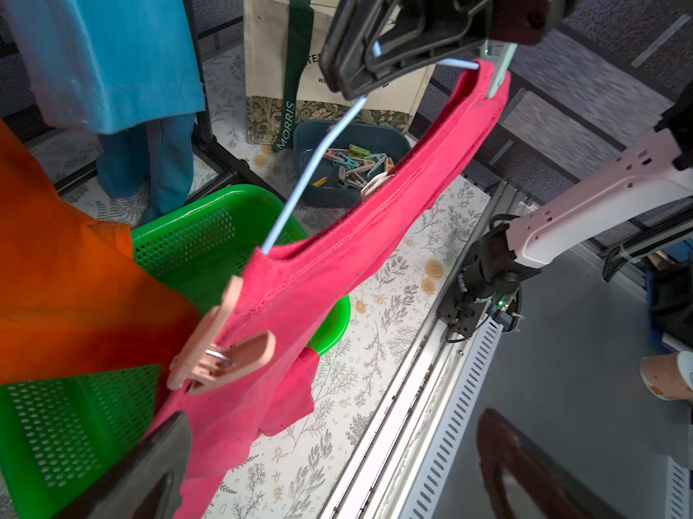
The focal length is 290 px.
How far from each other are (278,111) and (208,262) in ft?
0.962

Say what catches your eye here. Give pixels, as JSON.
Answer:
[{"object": "peach clothespin", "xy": [209, 337]}, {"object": "sleeve", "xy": [225, 427]}]

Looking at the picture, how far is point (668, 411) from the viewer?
588mm

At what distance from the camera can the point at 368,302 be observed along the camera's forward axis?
1.702 ft

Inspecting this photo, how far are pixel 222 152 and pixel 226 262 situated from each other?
0.195m

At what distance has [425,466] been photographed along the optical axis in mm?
437

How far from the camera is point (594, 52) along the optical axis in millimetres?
517

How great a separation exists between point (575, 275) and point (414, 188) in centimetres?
65.3

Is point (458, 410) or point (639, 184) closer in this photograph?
point (639, 184)

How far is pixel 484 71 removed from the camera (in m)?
0.202

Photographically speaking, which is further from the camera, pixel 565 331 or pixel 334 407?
pixel 565 331

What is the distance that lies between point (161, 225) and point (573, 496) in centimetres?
43.0

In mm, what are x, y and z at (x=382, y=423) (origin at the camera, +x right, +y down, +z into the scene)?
(53, 231, 445)

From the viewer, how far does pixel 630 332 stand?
647 mm

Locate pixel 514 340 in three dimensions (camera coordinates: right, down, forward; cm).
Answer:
(31.1, 14.1, 56.5)

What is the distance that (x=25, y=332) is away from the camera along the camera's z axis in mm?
180

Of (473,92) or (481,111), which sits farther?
(481,111)

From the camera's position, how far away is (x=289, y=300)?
0.542 feet
